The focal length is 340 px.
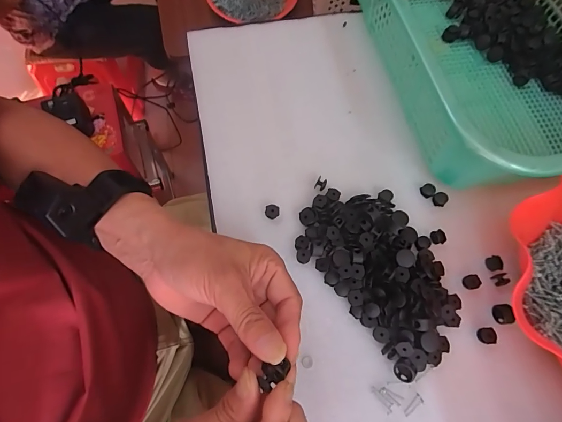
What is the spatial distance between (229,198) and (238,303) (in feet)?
0.469

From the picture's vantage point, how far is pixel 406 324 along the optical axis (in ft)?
0.953

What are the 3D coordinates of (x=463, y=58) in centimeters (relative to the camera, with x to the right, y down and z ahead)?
(22.3, -18.7, 42.4)

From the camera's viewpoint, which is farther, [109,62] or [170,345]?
[109,62]

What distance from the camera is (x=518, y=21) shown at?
1.436 feet

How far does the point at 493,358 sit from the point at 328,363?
0.143m

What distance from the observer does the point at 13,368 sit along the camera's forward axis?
0.238m

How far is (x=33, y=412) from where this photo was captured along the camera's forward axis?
24.3cm

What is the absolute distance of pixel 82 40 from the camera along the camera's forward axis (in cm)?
90.8

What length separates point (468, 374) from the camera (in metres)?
0.291

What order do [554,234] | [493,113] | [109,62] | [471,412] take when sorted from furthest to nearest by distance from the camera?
[109,62] > [493,113] > [554,234] > [471,412]

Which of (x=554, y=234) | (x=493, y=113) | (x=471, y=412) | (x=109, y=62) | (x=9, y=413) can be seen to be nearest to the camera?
(x=9, y=413)

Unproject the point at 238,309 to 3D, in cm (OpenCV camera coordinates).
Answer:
(-2.8, 6.4, 22.0)

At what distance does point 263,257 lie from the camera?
0.840 feet

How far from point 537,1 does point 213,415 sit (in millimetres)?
609

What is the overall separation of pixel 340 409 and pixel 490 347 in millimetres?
142

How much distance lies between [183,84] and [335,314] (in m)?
1.175

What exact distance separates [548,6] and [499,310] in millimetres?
411

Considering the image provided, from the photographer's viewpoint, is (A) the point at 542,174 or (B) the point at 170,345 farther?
(B) the point at 170,345

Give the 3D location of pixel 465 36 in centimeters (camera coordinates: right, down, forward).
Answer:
(22.8, -21.6, 42.7)

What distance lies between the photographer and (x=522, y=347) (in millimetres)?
299

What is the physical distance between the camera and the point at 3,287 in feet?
0.784
